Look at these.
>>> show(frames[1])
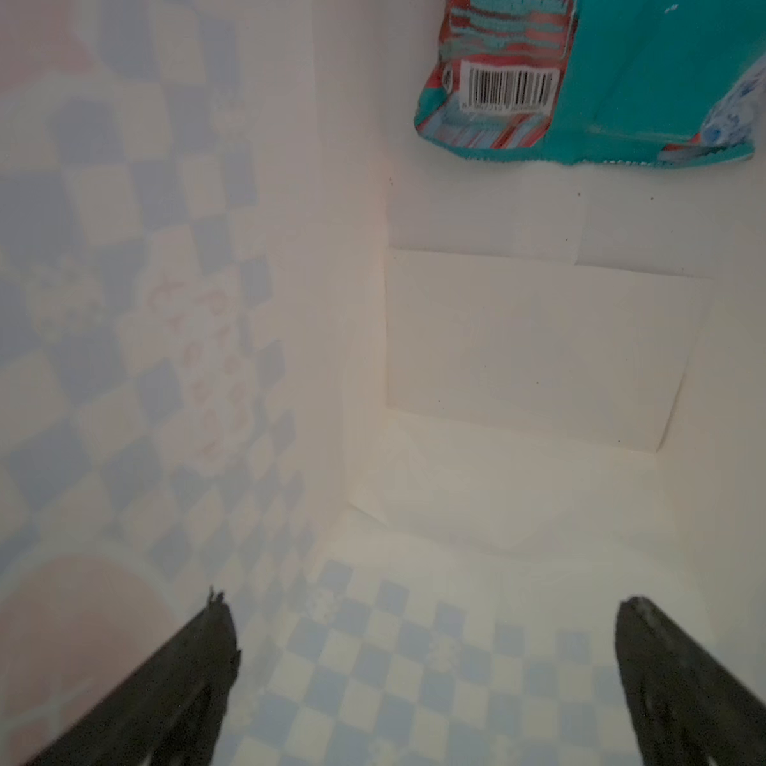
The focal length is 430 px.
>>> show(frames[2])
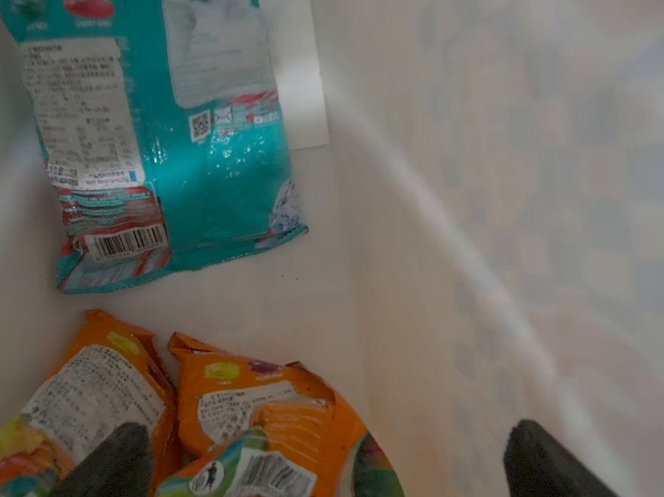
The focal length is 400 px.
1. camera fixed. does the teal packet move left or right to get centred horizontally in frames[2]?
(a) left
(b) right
(b) right
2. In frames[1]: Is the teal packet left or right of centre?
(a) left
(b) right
(b) right
